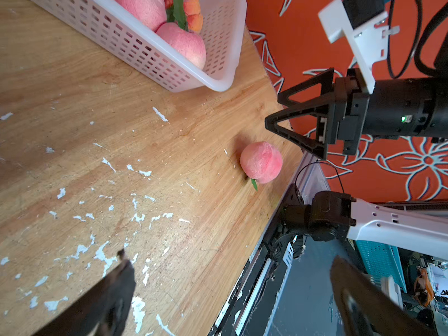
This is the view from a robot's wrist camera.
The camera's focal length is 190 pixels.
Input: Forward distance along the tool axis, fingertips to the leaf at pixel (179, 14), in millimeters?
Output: It's 251 mm.
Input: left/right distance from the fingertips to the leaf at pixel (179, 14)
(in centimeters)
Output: From here, 6 cm to the left.
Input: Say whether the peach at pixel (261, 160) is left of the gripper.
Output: No
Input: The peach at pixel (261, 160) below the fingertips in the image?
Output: No.
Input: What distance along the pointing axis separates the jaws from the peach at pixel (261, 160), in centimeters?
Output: Close to 25 cm.
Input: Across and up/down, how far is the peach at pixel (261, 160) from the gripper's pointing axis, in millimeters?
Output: The gripper should go 66 mm to the right and 65 mm down.
